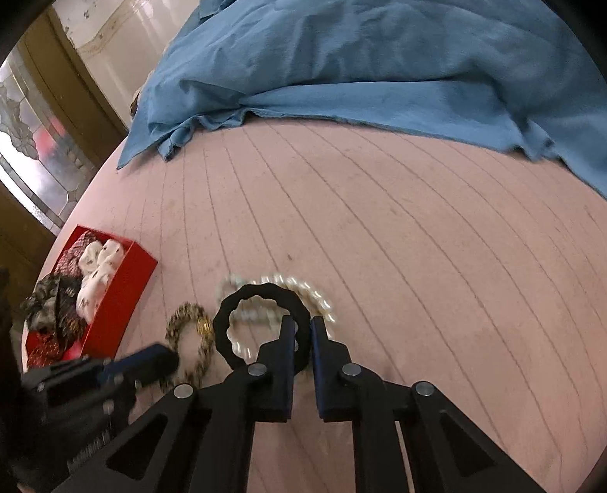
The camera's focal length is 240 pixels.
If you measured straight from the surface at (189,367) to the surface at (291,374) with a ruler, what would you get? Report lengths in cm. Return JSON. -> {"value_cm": 10.0}
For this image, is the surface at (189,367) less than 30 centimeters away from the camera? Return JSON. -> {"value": true}
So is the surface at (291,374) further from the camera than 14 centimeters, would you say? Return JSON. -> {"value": false}
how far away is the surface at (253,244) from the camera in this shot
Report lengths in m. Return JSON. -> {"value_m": 0.181}
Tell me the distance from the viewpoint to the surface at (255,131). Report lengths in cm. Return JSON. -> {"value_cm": 29.8}
